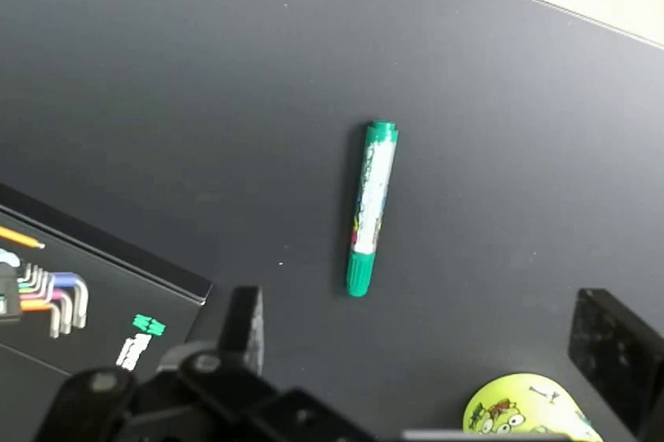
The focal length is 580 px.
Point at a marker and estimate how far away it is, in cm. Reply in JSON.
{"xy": [380, 137], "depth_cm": 36.1}
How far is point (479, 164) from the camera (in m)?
0.38
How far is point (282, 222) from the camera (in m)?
0.40
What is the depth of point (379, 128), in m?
0.36
